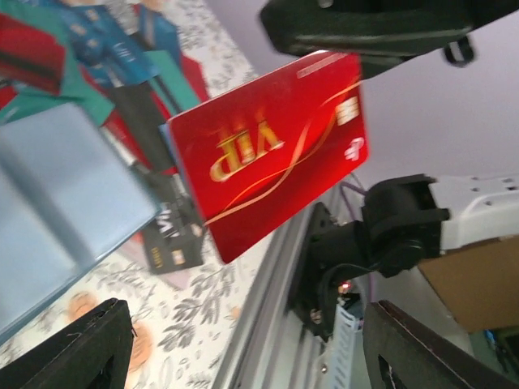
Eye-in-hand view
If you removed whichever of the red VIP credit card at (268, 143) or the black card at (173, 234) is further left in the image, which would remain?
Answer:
the red VIP credit card
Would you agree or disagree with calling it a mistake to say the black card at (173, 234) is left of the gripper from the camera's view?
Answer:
disagree
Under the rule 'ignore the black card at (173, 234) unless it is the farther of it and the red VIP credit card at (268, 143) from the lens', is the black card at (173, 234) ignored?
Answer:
no
